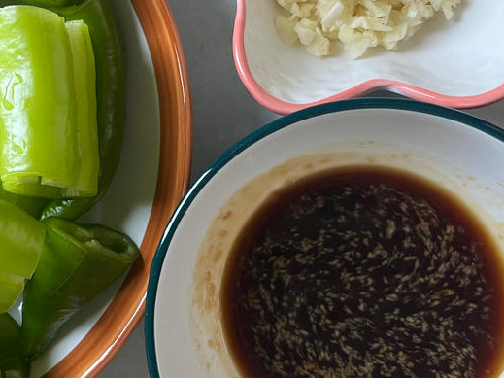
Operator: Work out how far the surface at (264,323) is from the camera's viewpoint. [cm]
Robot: 30.3 centimetres
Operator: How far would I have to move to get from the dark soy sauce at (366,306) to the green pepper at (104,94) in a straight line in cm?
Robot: 9.3 centimetres
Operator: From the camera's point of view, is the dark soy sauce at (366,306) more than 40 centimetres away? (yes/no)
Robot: No
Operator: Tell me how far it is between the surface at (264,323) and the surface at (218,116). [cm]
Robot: 5.9 centimetres
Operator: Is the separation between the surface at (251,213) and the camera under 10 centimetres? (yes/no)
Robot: No
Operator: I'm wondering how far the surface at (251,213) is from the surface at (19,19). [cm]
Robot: 8.2 centimetres
